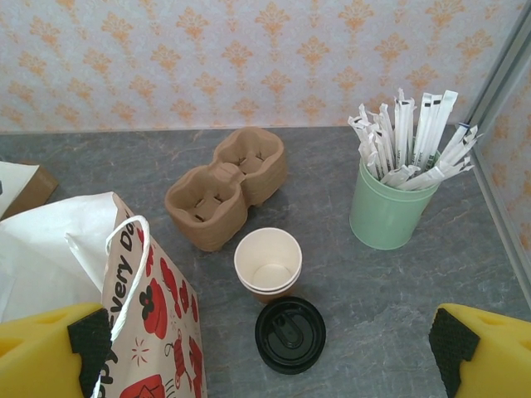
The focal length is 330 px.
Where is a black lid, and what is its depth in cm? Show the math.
Pixel: (289, 334)
Edge pixels: (255, 335), (325, 335)
Size in pixels = 325 - 255 = 70 px
Real size ≈ 8.9 cm
Depth = focal length * real size / size in pixels = 330 * 8.9 / 70 = 42.0 cm
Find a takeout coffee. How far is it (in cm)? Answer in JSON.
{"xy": [267, 264], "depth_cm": 50.3}
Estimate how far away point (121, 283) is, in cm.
26.3
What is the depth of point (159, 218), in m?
0.601
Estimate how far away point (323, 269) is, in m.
0.516
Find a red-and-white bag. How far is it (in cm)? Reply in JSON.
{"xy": [133, 307], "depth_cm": 26.6}
